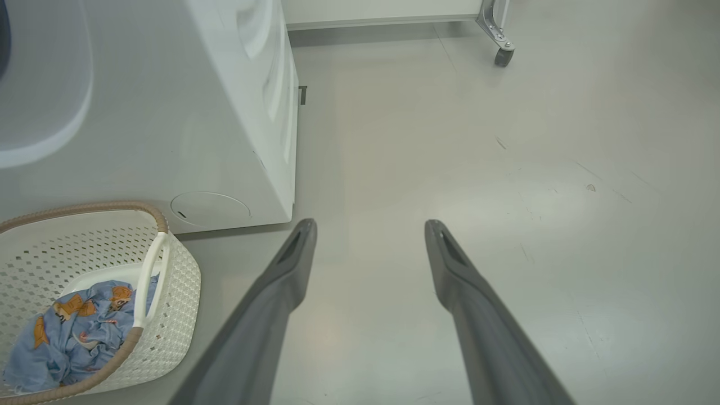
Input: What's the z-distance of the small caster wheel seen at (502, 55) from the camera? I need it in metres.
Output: The depth is 0.765 m.
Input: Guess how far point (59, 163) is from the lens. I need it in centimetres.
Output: It's 29.9 cm away.
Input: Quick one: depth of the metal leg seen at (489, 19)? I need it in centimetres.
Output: 81.2 cm or so.
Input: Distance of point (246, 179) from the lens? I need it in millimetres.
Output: Point (246, 179) sits about 364 mm away.
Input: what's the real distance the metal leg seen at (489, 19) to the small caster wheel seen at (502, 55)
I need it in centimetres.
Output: About 14.2 cm apart.
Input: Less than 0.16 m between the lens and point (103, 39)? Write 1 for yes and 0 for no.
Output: 0
